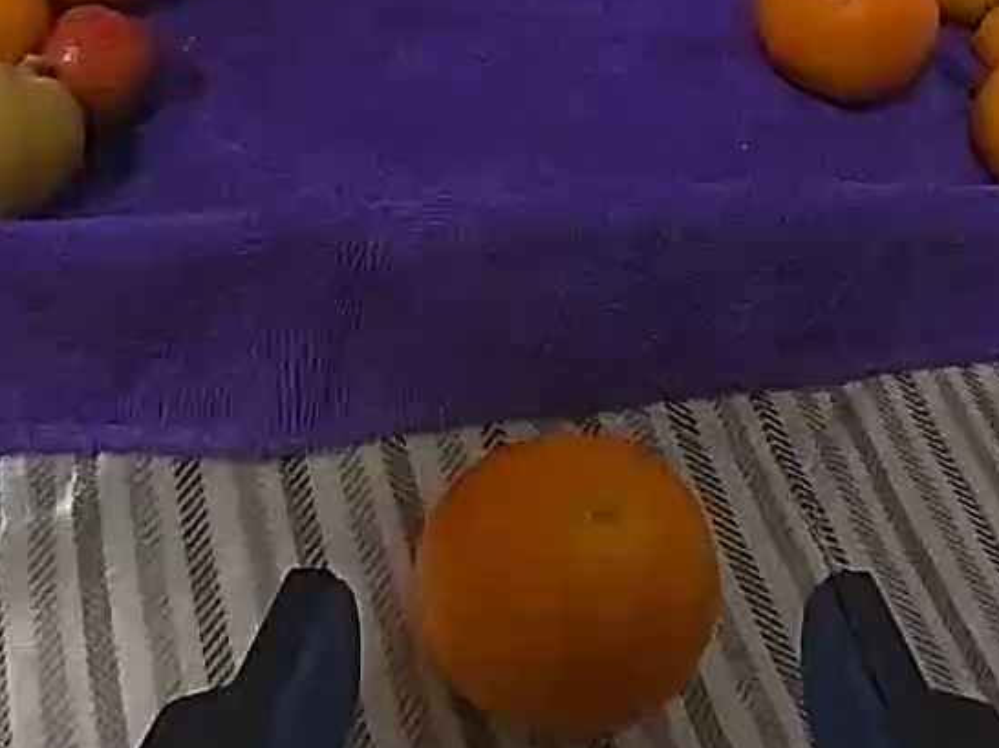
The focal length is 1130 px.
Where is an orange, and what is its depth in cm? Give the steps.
Pixel: (568, 578)
Edges: (456, 475), (678, 697)
Span in pixels = sqrt((678 - 456)**2 + (697 - 475)**2) = 314 px
True span ~ 3.9 cm
Depth = focal length * true span / span in pixels = 1130 * 3.9 / 314 = 14.0 cm
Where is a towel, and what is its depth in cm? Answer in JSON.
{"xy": [454, 231], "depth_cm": 15.0}
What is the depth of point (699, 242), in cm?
16.5
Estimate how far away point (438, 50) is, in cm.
22.8
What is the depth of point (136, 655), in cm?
13.7
